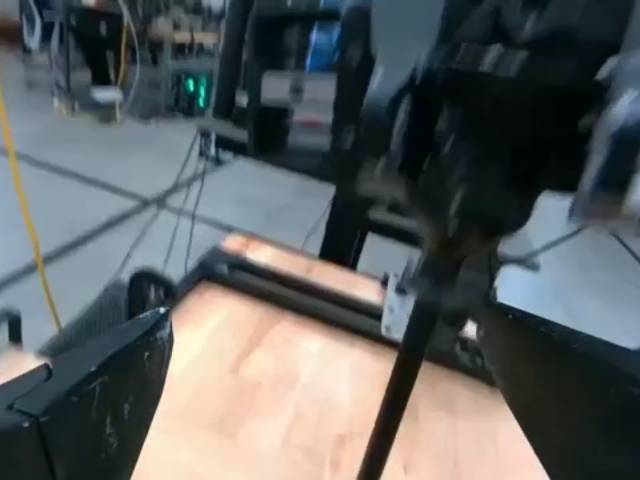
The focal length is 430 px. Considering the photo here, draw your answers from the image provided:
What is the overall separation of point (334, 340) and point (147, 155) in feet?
10.833

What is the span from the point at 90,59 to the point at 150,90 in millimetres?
622

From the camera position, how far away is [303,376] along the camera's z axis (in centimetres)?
53.3

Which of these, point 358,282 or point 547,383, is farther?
point 358,282

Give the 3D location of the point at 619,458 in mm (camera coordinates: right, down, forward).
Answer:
(47, 34, 72)

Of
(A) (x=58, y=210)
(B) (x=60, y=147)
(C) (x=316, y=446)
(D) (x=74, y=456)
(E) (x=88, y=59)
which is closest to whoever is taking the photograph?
(D) (x=74, y=456)

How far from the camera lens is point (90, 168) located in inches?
117.60

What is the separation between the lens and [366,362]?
0.589 metres

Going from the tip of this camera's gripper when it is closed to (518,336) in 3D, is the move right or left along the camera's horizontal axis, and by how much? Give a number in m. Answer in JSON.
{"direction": "right", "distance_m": 0.041}

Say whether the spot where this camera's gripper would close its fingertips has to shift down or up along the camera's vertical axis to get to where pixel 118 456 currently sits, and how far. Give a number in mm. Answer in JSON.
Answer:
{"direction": "down", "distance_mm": 20}

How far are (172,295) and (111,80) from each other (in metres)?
4.464

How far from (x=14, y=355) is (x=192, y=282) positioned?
0.353 meters

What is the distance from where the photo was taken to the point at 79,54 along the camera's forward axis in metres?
4.164

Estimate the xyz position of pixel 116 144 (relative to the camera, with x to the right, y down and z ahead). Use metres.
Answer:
(-1.720, -0.805, 3.503)

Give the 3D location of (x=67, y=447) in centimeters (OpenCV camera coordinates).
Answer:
(-3.9, 3.2, 6.2)

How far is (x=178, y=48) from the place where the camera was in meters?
4.423

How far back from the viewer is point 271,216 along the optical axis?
117.76 inches

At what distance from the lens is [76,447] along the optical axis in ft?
0.210

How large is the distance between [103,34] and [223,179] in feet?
7.043

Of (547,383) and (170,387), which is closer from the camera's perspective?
(547,383)

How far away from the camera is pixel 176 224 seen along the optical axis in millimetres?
2604

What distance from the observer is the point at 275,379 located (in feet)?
1.699

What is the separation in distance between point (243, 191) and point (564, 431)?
10.733 feet

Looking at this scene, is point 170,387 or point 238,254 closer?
point 170,387

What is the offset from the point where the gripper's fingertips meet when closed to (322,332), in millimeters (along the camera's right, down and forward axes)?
(1, 112, 509)

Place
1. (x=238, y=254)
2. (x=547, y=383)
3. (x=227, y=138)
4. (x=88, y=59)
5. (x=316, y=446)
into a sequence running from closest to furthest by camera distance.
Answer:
(x=547, y=383), (x=316, y=446), (x=238, y=254), (x=227, y=138), (x=88, y=59)

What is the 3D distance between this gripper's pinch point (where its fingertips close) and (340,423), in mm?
420
